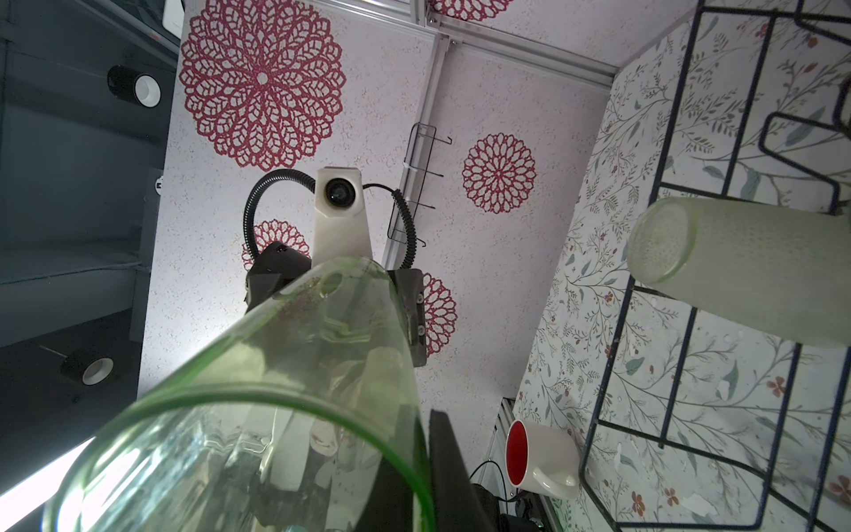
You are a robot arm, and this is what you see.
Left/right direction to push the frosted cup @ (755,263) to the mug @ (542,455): left.
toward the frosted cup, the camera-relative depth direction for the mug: closer
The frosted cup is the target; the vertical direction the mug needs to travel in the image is up.
